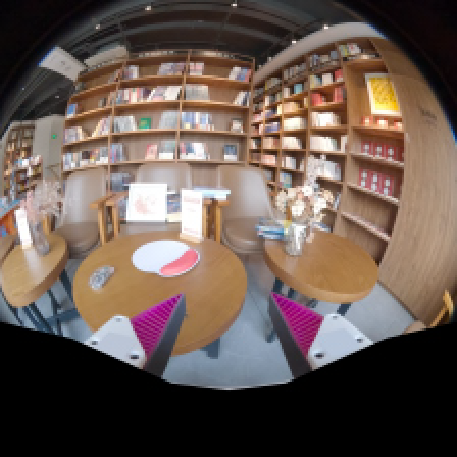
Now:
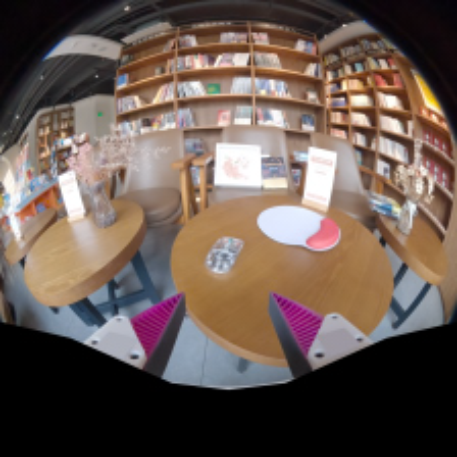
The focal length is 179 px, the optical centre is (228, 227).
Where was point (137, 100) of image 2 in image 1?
[80, 132]
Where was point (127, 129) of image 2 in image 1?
[69, 161]
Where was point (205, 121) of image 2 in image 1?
[135, 155]
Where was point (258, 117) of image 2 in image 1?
[180, 151]
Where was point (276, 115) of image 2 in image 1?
[198, 148]
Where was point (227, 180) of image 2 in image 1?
[137, 216]
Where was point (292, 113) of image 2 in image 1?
[216, 144]
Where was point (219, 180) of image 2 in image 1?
[130, 217]
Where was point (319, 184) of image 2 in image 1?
[191, 220]
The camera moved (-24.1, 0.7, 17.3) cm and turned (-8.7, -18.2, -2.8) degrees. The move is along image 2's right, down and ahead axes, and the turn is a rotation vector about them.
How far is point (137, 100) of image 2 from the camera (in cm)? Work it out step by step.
In image 1: (80, 132)
Lens distortion: too large to triangulate
Depth by eye ~ 155.6 cm
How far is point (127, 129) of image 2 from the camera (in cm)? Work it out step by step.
In image 1: (69, 161)
Lens distortion: too large to triangulate
Depth by eye ~ 174.5 cm
